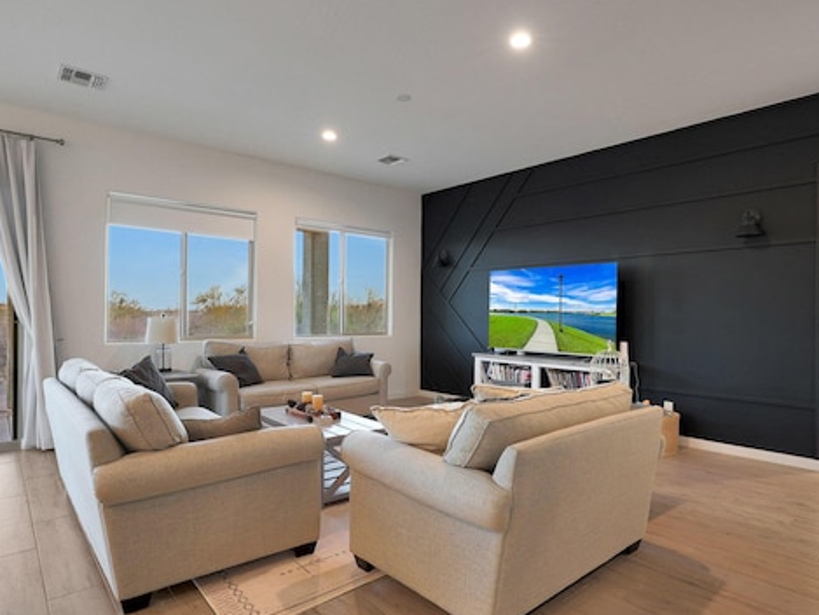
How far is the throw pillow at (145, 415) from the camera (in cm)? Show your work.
Opposite edges: (107, 379), (167, 449)
Real size: about 36.7 cm
Size in pixels = sqrt((167 - 107)^2 + (449 - 379)^2) = 92 px
Focal length: about 510 px
Depth = focal length * real size / size in pixels = 510 * 36.7 / 92 = 203.4 cm
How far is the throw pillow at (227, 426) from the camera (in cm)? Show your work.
Opposite edges: (185, 429), (261, 418)
Real size: about 34.2 cm
Size in pixels = sqrt((261 - 185)^2 + (429 - 418)^2) = 77 px
Depth = focal length * real size / size in pixels = 510 * 34.2 / 77 = 226.5 cm
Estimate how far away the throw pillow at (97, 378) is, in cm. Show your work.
Opposite edges: (83, 402), (118, 374)
Real size: about 22.7 cm
Size in pixels = sqrt((118 - 83)^2 + (402 - 374)^2) = 45 px
Depth = focal length * real size / size in pixels = 510 * 22.7 / 45 = 257.3 cm
